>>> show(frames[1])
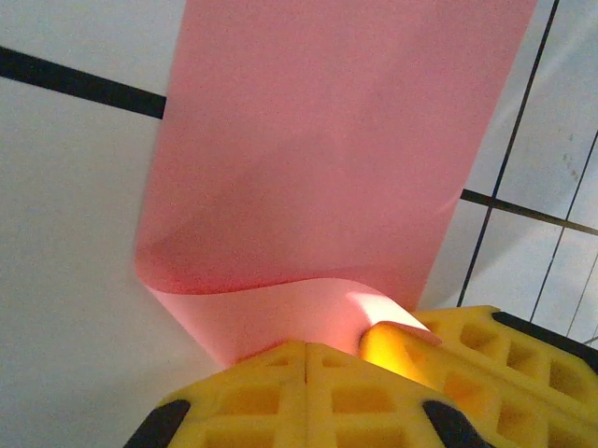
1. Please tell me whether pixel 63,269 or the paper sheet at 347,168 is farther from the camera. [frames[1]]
paper sheet at 347,168
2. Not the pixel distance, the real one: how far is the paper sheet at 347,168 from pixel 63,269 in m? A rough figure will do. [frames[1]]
0.07
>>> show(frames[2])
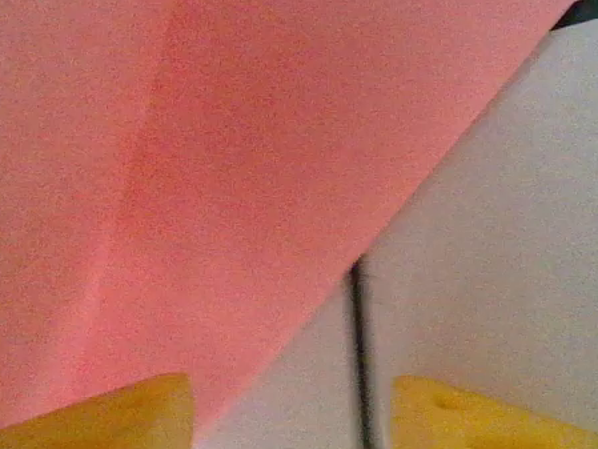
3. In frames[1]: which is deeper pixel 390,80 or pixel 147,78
pixel 390,80
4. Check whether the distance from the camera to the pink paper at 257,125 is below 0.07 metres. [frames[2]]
no
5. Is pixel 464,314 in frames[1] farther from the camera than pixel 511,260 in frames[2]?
yes
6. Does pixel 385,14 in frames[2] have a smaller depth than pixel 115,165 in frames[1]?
no
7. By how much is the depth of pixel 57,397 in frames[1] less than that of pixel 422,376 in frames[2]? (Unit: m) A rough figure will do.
0.02
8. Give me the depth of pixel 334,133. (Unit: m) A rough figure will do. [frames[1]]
0.09
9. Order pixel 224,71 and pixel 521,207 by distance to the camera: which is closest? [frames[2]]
pixel 521,207
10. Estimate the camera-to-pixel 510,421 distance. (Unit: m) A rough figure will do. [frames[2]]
0.07
